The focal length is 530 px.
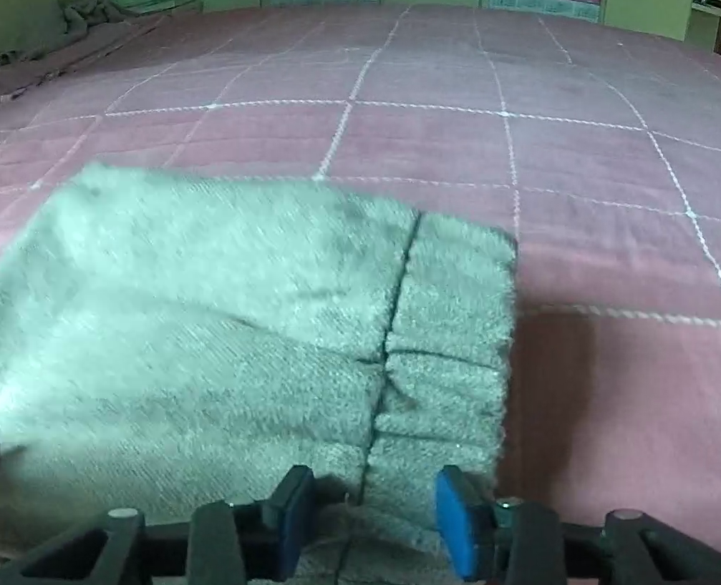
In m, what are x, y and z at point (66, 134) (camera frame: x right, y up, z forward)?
(-0.371, 0.210, 0.587)

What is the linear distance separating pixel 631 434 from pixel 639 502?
3.7 cm

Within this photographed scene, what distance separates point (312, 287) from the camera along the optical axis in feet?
0.726

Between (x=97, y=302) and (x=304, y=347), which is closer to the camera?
(x=304, y=347)

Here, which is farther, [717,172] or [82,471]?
[717,172]

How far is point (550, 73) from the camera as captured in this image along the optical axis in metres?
0.684

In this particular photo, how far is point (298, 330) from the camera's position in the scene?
0.211 metres

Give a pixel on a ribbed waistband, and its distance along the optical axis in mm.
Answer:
[451,330], 200 mm

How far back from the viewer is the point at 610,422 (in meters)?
0.222

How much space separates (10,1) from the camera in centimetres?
115.1

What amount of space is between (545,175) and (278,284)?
29.1cm

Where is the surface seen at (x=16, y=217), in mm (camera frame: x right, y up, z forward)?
(-316, 78, 418)

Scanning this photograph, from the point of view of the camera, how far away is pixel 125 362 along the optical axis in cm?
20.9

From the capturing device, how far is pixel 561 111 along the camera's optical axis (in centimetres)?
55.6

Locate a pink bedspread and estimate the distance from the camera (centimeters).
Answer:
(680,244), 34.3 centimeters

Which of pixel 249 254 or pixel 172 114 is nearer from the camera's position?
pixel 249 254

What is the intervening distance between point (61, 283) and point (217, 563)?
0.788 ft

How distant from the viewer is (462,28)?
95.4 centimetres

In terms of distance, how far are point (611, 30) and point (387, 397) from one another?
1266mm
